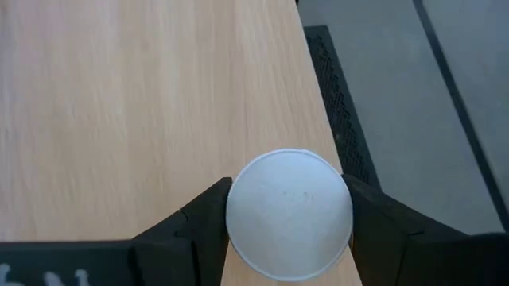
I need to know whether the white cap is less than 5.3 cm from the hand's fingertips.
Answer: Yes.
